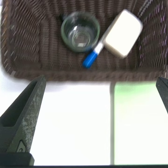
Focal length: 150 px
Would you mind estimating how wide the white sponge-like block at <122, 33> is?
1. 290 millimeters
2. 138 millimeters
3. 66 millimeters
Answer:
3
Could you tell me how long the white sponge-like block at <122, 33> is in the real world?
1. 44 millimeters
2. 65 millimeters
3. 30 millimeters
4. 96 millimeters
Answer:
4
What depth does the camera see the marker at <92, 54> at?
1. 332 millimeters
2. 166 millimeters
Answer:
1
